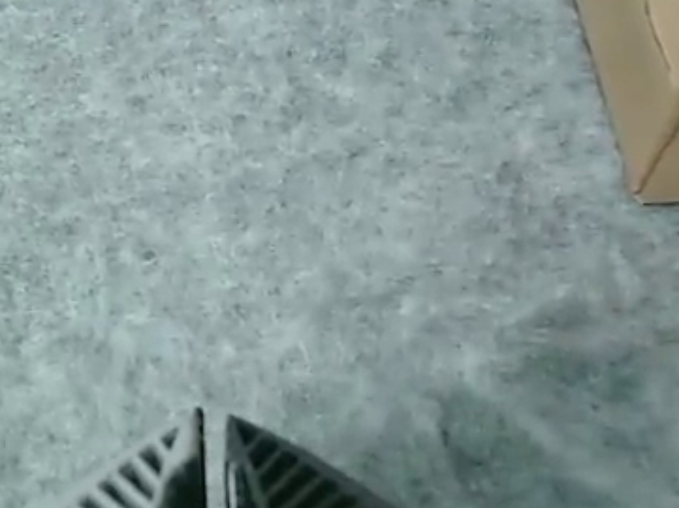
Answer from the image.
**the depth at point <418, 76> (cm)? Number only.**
21.4

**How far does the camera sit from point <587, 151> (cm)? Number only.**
20.1

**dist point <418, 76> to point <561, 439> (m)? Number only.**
0.095

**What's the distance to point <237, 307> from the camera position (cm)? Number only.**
18.3

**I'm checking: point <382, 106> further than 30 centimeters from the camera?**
no

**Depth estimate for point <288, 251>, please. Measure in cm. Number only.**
18.9

